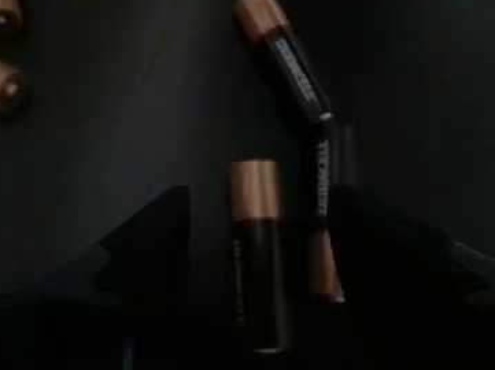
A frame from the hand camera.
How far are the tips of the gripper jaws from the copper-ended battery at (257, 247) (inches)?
0.6
